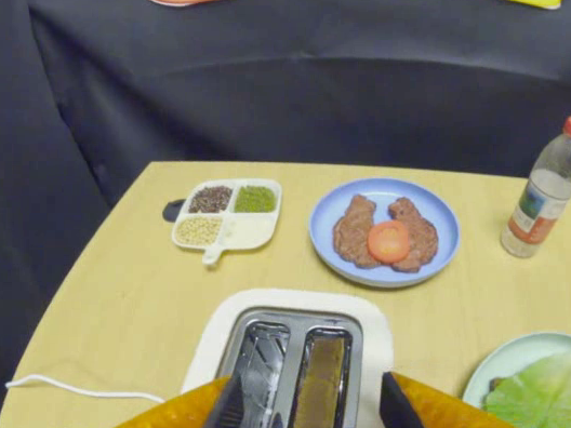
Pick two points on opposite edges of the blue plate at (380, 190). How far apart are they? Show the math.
Actual size ≈ 20.8 cm
Edges: (309, 232), (459, 232)
Size in pixels = 459 − 309 = 150 px
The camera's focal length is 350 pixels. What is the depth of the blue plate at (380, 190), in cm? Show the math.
Depth = focal length × actual size / size in pixels = 350 × 20.8 / 150 = 48.5 cm
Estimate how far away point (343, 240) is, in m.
0.457
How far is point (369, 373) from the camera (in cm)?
17.7
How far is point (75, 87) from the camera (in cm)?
58.6
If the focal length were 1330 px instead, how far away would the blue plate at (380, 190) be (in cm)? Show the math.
Depth = focal length × actual size / size in pixels = 1330 × 20.8 / 150 = 184.4 cm
